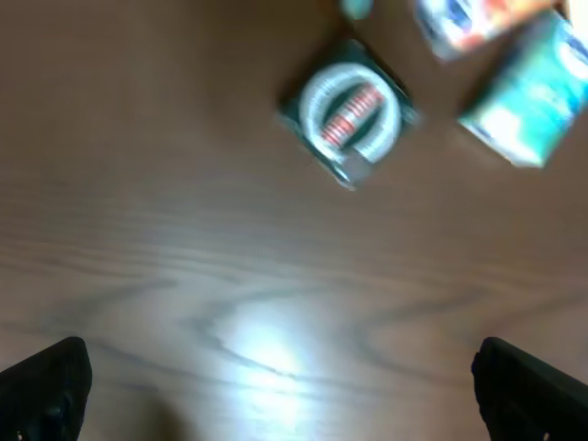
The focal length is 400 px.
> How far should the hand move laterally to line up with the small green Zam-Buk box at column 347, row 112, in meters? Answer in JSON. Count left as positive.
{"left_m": -0.041}
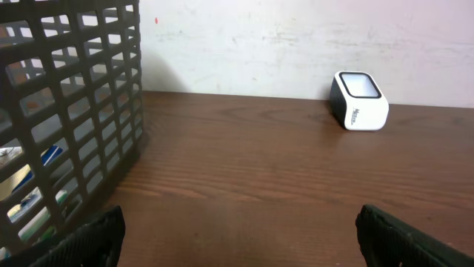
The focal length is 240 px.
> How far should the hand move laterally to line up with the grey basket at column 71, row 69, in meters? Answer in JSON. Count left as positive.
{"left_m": 0.136}
